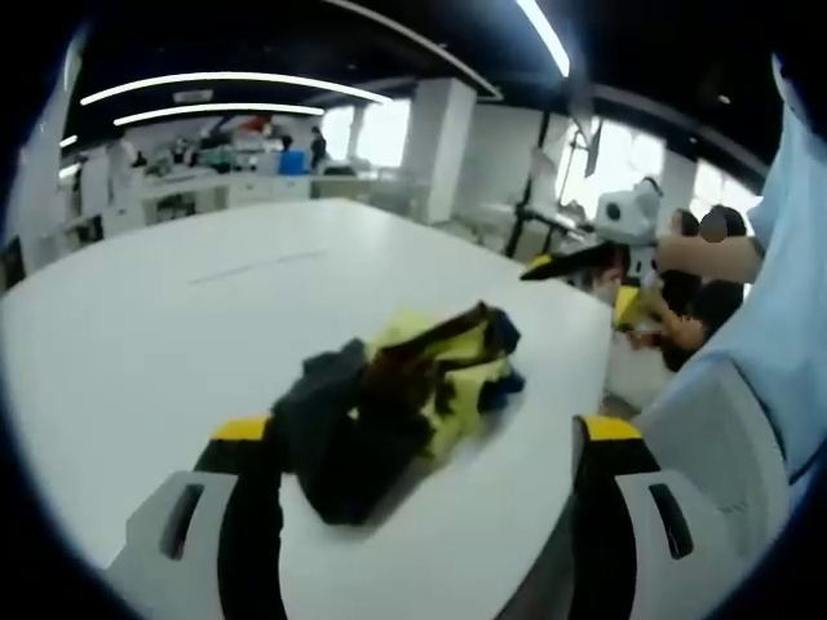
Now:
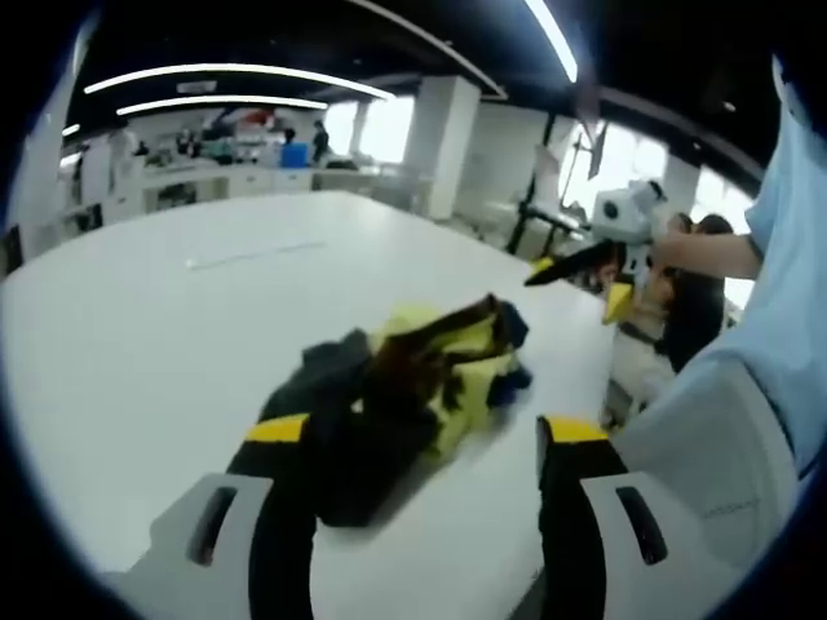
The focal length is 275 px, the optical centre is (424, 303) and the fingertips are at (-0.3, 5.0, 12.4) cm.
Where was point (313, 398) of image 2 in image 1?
[312, 405]
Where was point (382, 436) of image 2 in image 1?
[377, 440]
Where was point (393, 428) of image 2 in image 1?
[387, 433]
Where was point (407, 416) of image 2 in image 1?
[400, 422]
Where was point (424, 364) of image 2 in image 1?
[416, 373]
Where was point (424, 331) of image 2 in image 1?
[416, 341]
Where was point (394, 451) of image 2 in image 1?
[388, 455]
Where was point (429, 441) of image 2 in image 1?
[422, 445]
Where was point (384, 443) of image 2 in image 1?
[377, 448]
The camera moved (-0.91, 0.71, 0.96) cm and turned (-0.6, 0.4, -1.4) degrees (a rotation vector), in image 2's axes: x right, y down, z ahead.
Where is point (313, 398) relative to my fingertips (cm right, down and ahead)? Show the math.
In image 1: (312, 405)
Lens distortion: too large to triangulate
Depth: about 18.6 cm
Right of the camera: about -8.3 cm
Down from the camera: about 7.2 cm
From the fingertips = (right, down, depth) - fingertips = (-8.3, 7.2, 18.6) - (-0.3, 5.0, 12.4) = (-8.0, 2.2, 6.2) cm
Is that point where the fingertips would close? no
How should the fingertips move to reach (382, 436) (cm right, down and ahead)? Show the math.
In image 1: (377, 440)
Lens distortion: too large to triangulate
Depth: about 15.9 cm
Right of the camera: about -2.6 cm
Down from the camera: about 8.5 cm
From the fingertips = (right, down, depth) - fingertips = (-2.6, 8.5, 15.9) - (-0.3, 5.0, 12.4) = (-2.3, 3.5, 3.5) cm
Is that point where the fingertips would close? no
